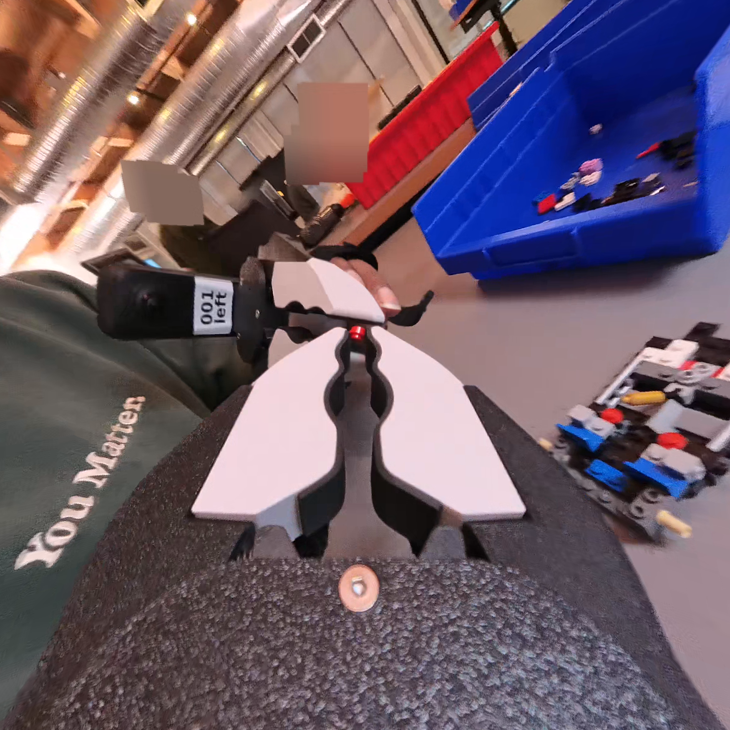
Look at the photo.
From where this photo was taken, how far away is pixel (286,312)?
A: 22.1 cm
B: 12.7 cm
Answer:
A
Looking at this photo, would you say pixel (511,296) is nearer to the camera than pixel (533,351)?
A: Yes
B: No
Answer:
B
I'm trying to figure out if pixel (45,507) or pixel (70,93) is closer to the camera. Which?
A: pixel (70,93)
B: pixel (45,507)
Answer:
B
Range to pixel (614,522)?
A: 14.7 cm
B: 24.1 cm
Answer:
A
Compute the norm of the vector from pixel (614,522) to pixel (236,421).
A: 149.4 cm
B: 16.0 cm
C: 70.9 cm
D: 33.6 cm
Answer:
B
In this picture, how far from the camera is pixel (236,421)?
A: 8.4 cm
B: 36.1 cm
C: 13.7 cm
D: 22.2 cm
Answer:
A
